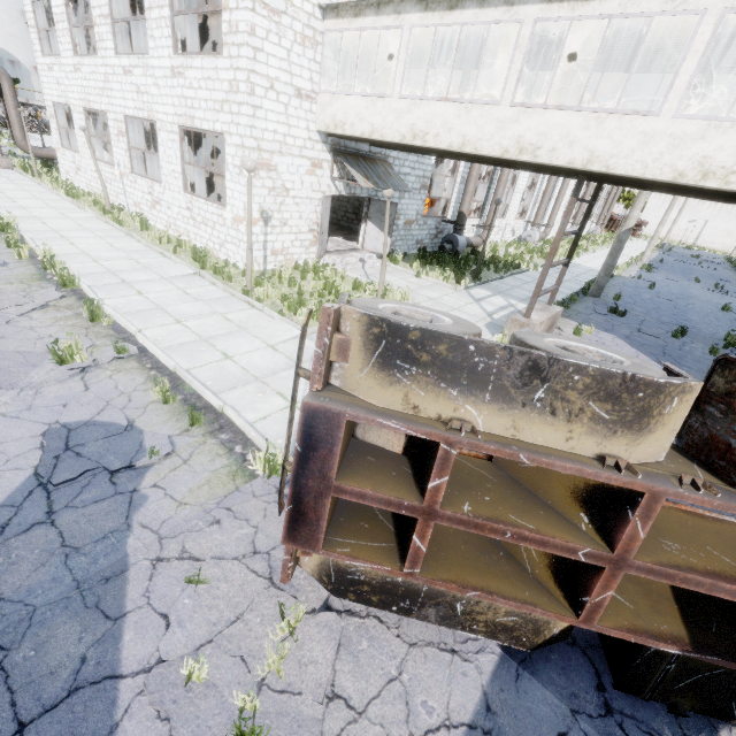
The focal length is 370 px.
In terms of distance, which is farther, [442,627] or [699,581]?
[442,627]

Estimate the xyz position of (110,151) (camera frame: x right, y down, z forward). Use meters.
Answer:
(-15.89, -13.40, 22.75)

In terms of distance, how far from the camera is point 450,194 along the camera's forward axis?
67.6 feet

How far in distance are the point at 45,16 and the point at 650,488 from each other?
30546mm

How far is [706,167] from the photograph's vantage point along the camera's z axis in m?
6.75

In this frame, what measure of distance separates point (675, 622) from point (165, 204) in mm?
18050

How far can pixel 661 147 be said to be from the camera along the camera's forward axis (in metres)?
7.05

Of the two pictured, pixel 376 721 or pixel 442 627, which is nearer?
pixel 376 721

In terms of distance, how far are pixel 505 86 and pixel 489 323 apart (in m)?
6.14

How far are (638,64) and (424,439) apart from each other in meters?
12.1

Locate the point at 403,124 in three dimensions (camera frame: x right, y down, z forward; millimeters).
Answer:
(972, -6744, 10203)

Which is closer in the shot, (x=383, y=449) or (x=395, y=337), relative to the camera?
(x=395, y=337)

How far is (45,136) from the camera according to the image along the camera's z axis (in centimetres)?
4638

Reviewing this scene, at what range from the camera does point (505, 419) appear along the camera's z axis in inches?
110

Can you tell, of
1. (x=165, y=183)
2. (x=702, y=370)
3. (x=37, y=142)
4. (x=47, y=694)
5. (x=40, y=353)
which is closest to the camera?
(x=47, y=694)

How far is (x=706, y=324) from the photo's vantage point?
16.5m

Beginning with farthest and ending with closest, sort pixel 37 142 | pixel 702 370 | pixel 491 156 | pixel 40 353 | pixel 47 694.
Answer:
pixel 37 142, pixel 702 370, pixel 491 156, pixel 40 353, pixel 47 694

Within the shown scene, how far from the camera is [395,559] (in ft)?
10.6

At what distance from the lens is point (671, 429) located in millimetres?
2838

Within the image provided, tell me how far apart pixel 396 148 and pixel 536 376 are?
44.5 ft

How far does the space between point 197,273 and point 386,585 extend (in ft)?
35.7

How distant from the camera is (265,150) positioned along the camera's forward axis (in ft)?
36.7

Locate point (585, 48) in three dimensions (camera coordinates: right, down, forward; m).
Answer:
(5.90, -8.64, 9.96)
